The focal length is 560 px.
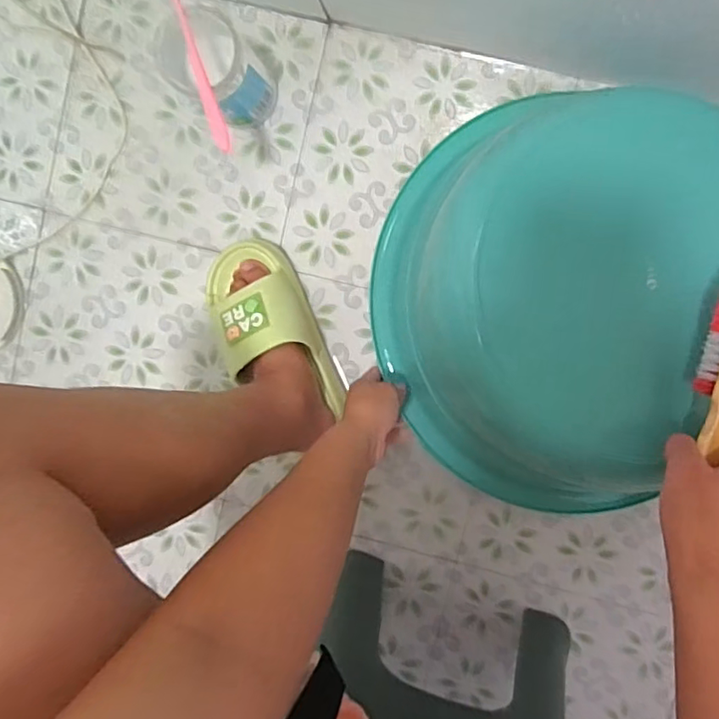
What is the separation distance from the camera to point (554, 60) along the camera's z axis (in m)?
0.56

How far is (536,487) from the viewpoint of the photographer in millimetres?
561

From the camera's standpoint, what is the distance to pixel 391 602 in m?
0.72

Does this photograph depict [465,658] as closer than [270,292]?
No

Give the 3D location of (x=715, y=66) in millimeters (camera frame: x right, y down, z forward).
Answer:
(355, -293, 495)

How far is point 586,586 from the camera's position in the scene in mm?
663

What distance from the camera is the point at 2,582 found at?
27.7cm

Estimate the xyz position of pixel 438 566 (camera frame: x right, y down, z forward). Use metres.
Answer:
(0.104, 0.257, 0.701)

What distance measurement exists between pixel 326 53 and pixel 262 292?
29.6 centimetres

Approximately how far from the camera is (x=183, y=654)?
28.4 cm

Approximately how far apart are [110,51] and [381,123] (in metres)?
0.34

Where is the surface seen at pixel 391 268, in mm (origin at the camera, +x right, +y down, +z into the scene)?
(37, -97, 581)

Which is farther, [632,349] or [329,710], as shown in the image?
[632,349]

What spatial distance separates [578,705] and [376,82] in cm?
80.3

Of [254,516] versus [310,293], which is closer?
[254,516]

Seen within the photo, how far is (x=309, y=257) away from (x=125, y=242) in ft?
0.75

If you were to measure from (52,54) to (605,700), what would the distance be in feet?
3.41

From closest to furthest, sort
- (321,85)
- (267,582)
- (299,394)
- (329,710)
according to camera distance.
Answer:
(267,582) < (329,710) < (299,394) < (321,85)

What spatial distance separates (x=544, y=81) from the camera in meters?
0.61

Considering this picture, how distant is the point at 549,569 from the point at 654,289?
396 mm

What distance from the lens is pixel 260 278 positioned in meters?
0.65

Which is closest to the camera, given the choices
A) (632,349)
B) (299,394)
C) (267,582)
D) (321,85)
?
(267,582)

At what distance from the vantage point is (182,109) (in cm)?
69.3
